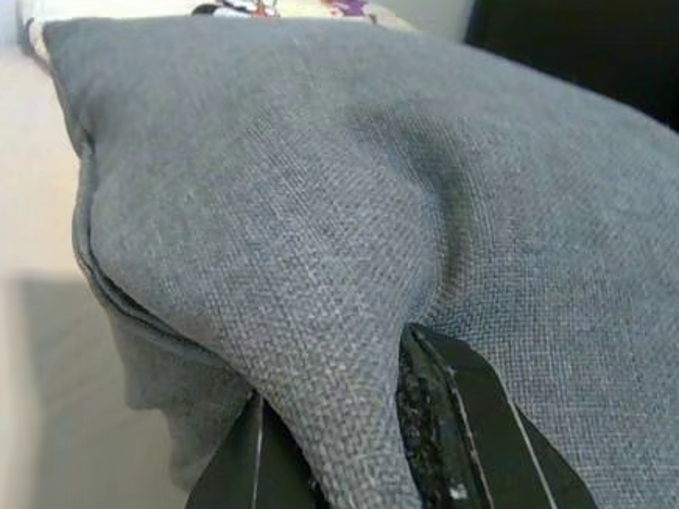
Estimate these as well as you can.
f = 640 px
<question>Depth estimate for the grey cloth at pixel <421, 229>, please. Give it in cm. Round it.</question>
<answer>Approx. 11 centimeters</answer>
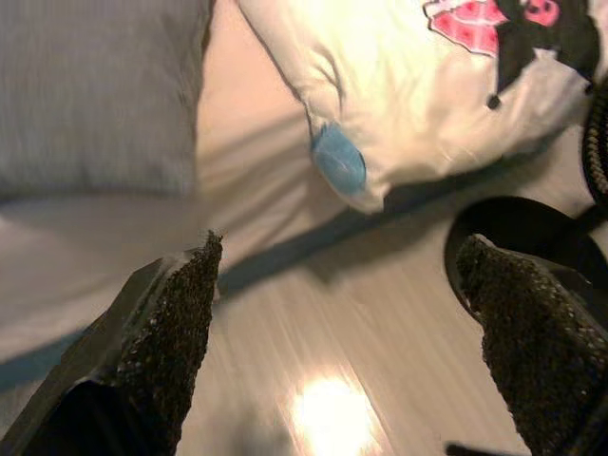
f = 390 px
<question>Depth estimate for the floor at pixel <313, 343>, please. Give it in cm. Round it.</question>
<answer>Approx. 73 centimeters</answer>
